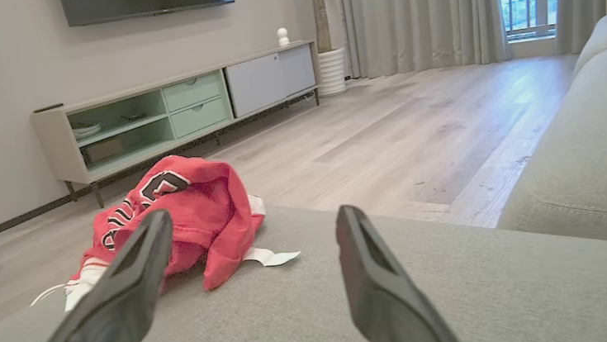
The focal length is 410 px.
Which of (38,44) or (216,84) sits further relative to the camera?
(216,84)

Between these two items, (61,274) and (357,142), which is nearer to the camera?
(61,274)

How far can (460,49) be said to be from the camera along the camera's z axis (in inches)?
140.76

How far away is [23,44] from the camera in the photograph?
6.121 ft

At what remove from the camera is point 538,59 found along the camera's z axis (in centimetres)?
313.5

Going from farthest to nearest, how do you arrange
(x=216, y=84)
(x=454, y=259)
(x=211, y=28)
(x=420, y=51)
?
(x=420, y=51), (x=211, y=28), (x=216, y=84), (x=454, y=259)

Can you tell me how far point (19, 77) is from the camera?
1.86 meters

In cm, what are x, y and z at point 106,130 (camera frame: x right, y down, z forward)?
(-101.2, -21.4, 199.9)

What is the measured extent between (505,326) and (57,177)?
87.49 inches

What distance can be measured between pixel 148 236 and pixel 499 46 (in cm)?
378.2

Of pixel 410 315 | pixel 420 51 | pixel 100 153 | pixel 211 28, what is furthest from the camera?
pixel 420 51

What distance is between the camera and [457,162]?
1626mm

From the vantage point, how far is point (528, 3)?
10.996 feet

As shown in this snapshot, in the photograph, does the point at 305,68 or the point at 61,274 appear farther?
the point at 305,68

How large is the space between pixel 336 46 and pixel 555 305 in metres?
3.81

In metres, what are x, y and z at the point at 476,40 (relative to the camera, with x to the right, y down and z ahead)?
(1.365, -1.043, 3.489)

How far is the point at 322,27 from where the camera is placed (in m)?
3.43

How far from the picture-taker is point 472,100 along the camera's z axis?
8.033ft

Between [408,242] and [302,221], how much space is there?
0.461ft

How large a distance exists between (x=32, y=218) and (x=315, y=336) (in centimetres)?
215.2

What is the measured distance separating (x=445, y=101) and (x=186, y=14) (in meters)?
1.71

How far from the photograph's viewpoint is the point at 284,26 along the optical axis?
3.39m

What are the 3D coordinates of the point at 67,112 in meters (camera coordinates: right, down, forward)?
(-1.067, -0.267, 1.730)
